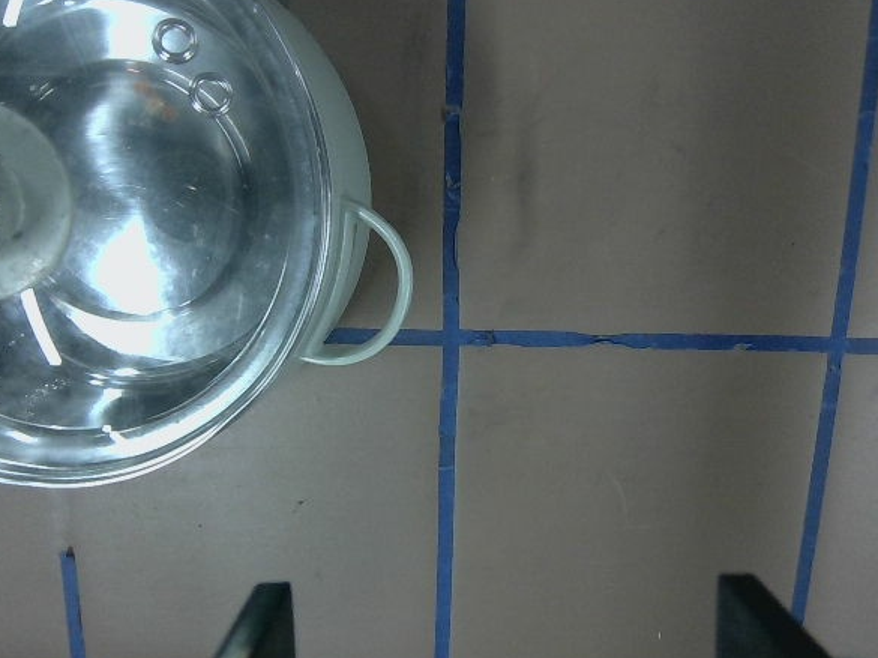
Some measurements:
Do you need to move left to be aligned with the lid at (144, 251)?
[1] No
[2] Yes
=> 2
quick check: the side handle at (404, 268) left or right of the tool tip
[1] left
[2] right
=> 1
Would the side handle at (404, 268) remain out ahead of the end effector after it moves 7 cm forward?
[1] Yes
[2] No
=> 1
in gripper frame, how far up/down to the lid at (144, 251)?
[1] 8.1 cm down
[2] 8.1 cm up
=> 2
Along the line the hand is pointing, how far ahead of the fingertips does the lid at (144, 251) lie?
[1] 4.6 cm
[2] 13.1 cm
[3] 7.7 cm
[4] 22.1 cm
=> 4
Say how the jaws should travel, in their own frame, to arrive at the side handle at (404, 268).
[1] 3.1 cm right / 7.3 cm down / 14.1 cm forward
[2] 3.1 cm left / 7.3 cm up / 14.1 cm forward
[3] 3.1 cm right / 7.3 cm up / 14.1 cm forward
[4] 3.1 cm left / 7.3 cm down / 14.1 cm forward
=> 2
